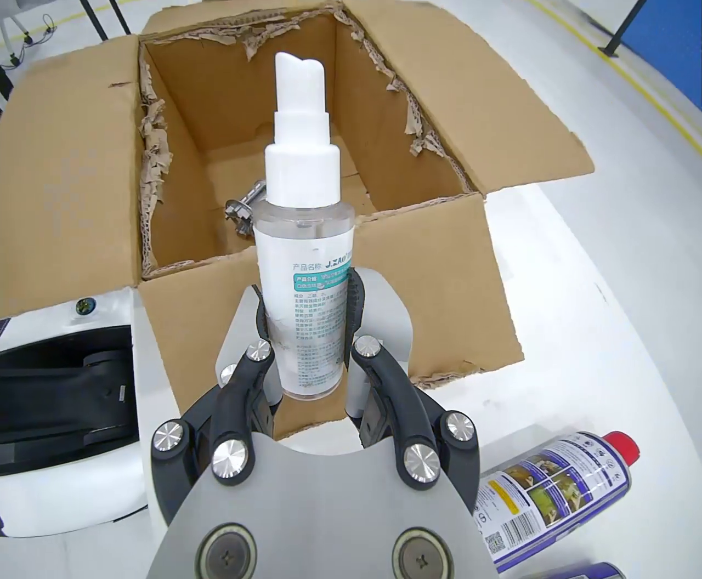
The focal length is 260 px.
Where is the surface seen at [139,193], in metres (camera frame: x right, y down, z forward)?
(-0.139, -0.071, 0.195)

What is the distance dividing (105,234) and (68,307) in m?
0.749

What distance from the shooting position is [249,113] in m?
0.387

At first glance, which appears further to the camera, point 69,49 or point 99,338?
point 69,49

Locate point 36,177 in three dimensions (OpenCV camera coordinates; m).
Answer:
(-0.218, -0.086, 0.190)

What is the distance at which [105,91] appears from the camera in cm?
22.4

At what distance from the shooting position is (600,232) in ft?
3.682

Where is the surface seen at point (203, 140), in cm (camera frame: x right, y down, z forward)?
(-19.1, -22.8, 40.0)

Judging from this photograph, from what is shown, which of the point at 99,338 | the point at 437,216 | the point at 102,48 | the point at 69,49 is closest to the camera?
the point at 437,216

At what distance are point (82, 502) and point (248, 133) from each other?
2.650ft

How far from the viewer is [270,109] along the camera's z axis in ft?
1.285

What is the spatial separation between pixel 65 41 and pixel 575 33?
3.871m

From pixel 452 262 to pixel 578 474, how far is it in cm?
22.1

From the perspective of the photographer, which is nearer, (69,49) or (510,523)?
(510,523)

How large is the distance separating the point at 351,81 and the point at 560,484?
46.8 centimetres

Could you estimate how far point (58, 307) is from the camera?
69.5 cm

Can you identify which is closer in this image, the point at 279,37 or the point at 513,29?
the point at 279,37

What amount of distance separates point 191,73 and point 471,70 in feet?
1.052

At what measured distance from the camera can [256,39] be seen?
0.984 ft

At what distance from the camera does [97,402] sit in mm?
679

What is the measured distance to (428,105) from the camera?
21.4 centimetres

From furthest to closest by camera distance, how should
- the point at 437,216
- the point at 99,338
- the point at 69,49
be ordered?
the point at 69,49 > the point at 99,338 > the point at 437,216

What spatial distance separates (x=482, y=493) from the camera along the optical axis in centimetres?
21.8
